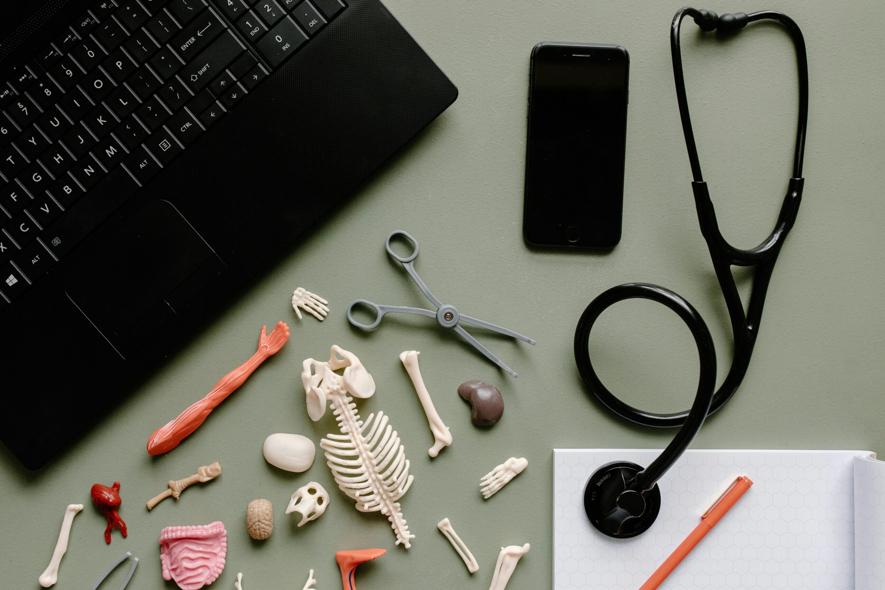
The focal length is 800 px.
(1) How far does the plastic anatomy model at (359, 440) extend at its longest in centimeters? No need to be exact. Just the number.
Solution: 14
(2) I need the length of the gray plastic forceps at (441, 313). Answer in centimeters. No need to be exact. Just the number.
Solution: 12
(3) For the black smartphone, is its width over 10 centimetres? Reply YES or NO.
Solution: NO
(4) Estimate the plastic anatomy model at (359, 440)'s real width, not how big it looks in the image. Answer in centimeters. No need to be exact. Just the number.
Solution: 5
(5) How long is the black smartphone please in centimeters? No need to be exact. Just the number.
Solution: 14
